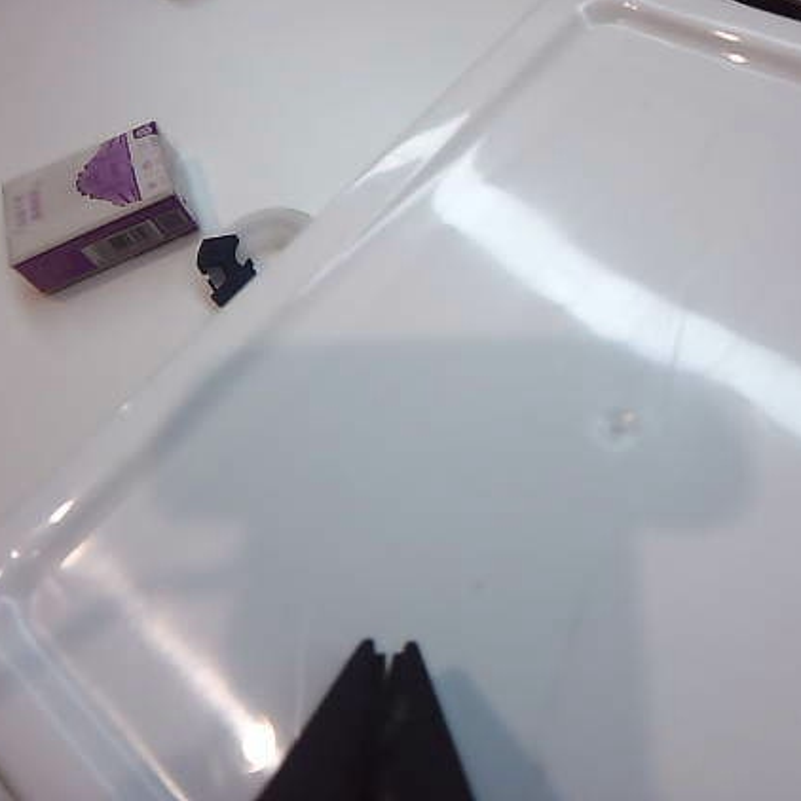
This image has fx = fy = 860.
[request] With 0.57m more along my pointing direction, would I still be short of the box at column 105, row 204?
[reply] No
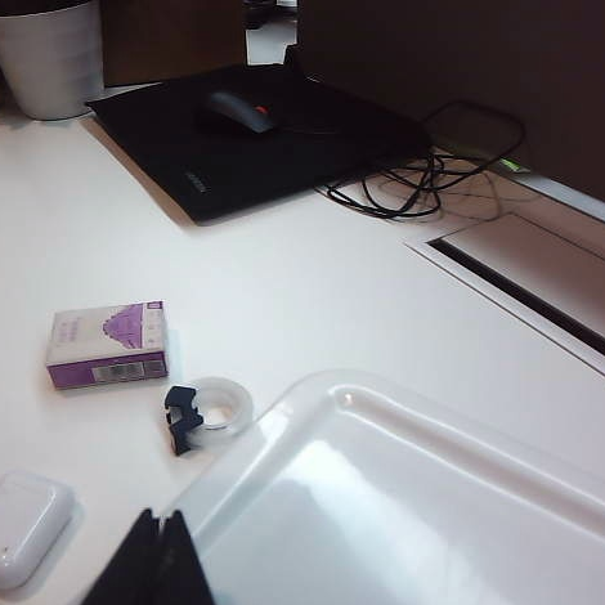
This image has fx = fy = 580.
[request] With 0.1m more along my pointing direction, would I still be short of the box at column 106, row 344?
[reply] Yes
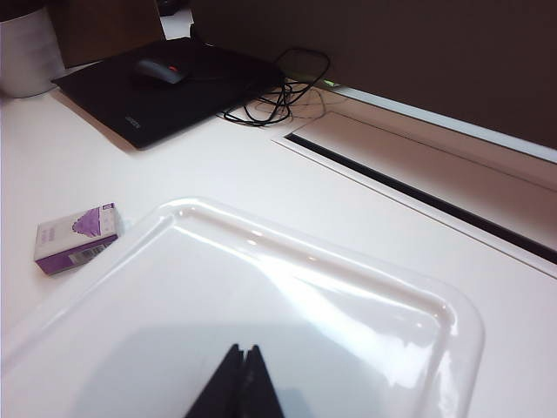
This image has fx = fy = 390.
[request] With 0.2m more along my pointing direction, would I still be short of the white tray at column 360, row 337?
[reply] No
